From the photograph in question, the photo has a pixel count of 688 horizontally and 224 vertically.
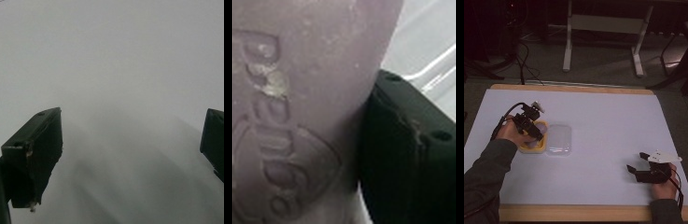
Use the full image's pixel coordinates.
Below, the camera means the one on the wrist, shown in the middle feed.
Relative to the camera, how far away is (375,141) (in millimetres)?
89

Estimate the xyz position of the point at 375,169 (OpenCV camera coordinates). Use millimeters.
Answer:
(5, 11, 89)

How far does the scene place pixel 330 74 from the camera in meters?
0.076

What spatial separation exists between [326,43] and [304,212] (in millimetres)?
30

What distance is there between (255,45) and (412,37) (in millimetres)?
123

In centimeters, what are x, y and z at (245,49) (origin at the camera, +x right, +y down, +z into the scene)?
(-1.6, -1.0, 7.1)

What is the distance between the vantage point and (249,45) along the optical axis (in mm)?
71

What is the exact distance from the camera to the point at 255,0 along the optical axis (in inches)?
2.70

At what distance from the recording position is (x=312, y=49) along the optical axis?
74mm

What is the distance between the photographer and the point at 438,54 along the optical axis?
0.190 m

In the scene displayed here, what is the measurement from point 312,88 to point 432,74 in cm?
12.1

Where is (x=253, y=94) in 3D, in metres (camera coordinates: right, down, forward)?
(-0.015, -0.003, 0.073)

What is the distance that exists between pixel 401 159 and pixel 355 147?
0.037ft

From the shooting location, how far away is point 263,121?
7.5cm

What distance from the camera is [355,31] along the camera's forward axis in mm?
76

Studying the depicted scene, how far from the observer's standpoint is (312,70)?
0.245ft
